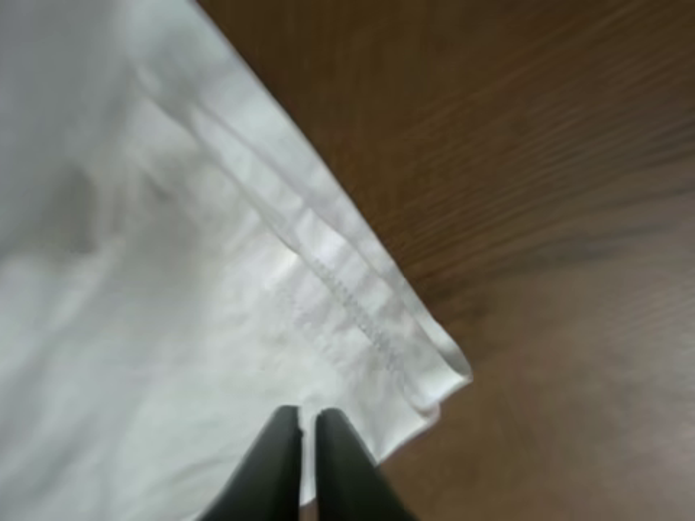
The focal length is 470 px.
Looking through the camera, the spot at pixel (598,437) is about 7 in away.
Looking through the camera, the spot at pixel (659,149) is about 6 in away.
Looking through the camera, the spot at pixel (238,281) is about 7 in away.
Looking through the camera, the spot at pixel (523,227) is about 7 in away.
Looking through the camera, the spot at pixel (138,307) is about 8 in away.
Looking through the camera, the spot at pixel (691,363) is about 7 in away.
